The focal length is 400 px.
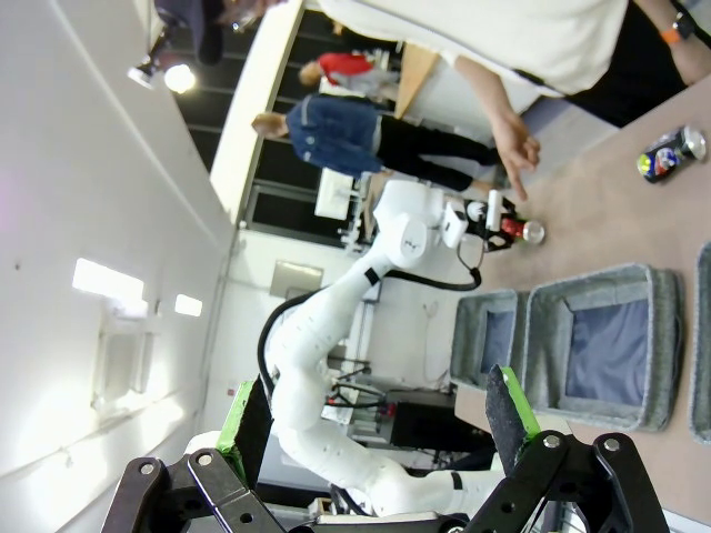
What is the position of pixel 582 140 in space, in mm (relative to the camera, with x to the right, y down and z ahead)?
(1282, -757, 1958)

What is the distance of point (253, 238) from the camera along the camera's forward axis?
6145 mm

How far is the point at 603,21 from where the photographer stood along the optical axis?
0.463 m

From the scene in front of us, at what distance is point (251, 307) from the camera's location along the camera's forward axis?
5.947 metres

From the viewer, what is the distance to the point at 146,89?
232.2 cm

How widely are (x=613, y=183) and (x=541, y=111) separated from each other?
221.5 cm

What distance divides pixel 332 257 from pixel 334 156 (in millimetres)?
3918

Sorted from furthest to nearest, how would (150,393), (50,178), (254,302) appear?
(254,302) > (150,393) > (50,178)

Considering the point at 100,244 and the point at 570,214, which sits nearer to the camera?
the point at 570,214

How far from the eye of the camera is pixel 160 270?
3333 mm

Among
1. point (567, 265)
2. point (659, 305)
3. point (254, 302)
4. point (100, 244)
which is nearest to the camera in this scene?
point (659, 305)

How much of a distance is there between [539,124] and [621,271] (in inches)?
94.19

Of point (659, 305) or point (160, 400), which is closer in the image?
point (659, 305)

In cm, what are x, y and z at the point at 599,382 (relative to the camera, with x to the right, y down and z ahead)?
(39.7, 17.3, 56.4)

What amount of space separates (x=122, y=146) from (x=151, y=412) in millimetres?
2354

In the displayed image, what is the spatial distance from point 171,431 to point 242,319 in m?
2.223

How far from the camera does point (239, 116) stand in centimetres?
525.7

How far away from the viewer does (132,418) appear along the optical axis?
2842 millimetres

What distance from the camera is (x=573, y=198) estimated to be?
731 millimetres

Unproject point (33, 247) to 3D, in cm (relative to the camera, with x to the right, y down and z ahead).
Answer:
(-149.0, -13.3, 148.9)

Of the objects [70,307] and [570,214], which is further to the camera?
[70,307]

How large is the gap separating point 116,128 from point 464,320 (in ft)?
7.400

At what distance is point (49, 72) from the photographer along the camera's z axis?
1.286 metres
